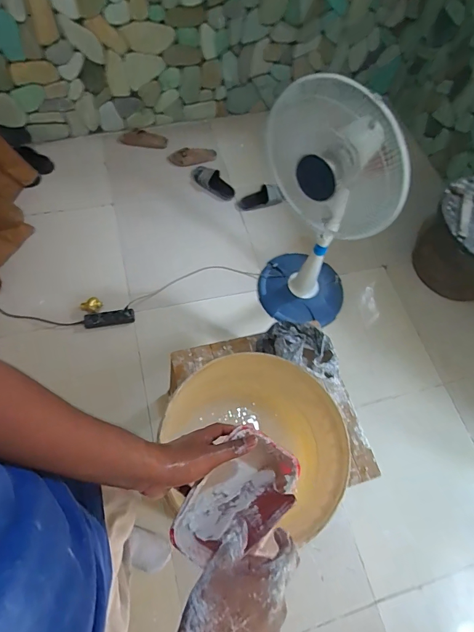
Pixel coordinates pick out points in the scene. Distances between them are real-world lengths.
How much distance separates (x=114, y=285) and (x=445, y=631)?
71.49 inches

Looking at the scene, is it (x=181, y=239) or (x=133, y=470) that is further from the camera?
(x=181, y=239)

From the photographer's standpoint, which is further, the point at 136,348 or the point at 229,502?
the point at 136,348

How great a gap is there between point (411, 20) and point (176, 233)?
5.911 ft

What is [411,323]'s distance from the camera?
1626mm

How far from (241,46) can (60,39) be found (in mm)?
891

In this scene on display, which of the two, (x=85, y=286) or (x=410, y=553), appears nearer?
(x=410, y=553)

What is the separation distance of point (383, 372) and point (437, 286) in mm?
526

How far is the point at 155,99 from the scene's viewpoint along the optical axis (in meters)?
2.040

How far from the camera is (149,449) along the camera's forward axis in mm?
398

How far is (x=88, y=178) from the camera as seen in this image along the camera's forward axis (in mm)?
1885

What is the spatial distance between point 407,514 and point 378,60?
2.520 meters

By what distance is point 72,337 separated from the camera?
1.501 m

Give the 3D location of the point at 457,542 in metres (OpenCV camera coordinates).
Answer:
(0.750, 0.771, 1.250)

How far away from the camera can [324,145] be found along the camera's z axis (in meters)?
1.073

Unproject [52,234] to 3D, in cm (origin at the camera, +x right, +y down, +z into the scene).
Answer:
(-88.7, -38.8, 175.8)

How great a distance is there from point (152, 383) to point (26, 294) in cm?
79.8

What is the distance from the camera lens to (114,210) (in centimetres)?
185.2

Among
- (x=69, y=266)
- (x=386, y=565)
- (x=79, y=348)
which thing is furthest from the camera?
(x=69, y=266)

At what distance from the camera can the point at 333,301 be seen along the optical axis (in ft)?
5.521

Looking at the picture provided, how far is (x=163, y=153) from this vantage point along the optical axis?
2.069 meters

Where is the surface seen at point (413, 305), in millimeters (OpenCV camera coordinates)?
(835, -48, 1730)

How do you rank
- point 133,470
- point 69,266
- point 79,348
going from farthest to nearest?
point 69,266
point 79,348
point 133,470
